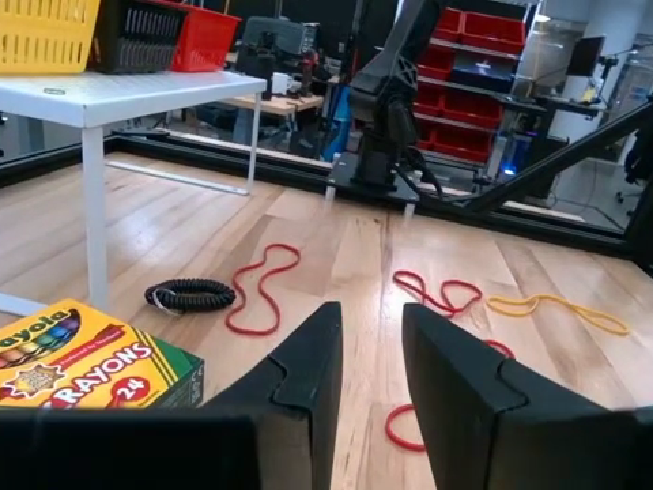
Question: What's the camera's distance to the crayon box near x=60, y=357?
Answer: approx. 0.21 metres

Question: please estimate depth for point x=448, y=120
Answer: approx. 3.90 metres

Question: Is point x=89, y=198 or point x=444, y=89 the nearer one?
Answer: point x=89, y=198

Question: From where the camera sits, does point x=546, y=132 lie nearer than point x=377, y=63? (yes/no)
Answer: no

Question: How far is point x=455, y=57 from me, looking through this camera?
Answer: approx. 3.80 metres

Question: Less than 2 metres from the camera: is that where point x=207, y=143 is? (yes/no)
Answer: yes

